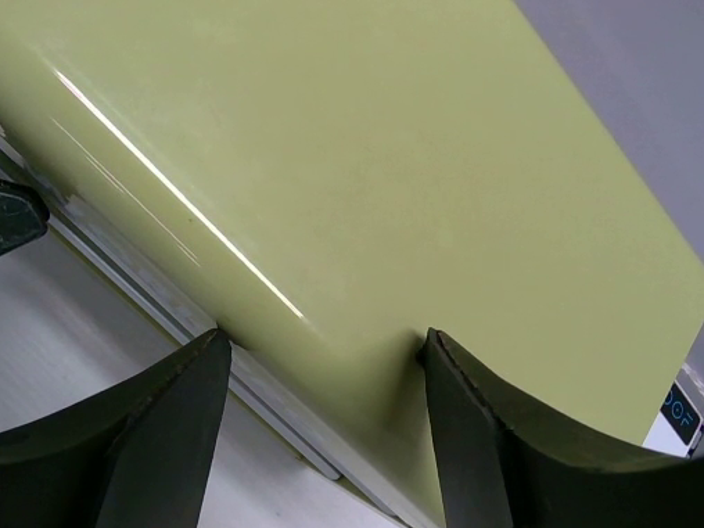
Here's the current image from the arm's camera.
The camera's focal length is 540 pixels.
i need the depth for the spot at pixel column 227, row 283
13.5 centimeters

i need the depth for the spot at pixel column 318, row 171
14.5 centimeters

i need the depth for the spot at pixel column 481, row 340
16.0 centimeters

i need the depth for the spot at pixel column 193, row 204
13.0 centimeters

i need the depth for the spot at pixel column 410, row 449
14.5 centimeters

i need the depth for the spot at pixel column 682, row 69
34.8 centimeters

